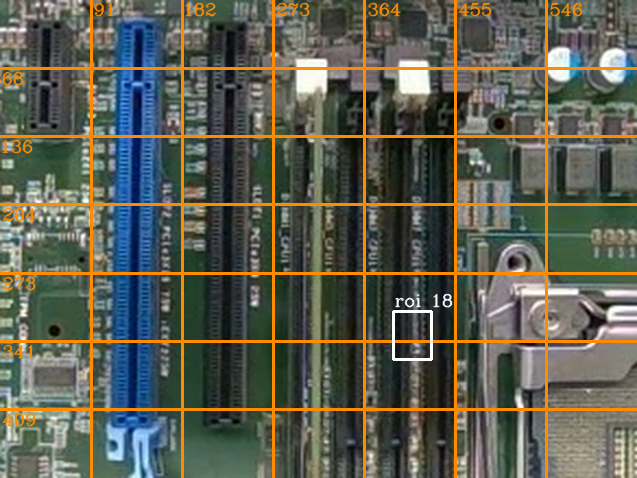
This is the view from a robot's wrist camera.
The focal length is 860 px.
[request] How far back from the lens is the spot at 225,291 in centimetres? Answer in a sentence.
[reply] The z-distance from the camera to the spot at 225,291 is 19.7 cm.
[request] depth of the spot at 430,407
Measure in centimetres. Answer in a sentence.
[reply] The z-distance from the camera to the spot at 430,407 is 19.9 cm.
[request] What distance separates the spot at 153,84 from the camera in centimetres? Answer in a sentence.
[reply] The spot at 153,84 lies at roughly 19.3 cm from the camera.
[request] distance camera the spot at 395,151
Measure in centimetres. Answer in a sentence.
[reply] Along the camera's viewing axis, the spot at 395,151 is 20.0 cm out.
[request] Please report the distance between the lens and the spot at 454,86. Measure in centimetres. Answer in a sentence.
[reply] The distance from the camera to the spot at 454,86 is 18.3 cm.
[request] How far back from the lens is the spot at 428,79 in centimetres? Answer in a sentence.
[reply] The camera depth at the spot at 428,79 is 18.5 cm.
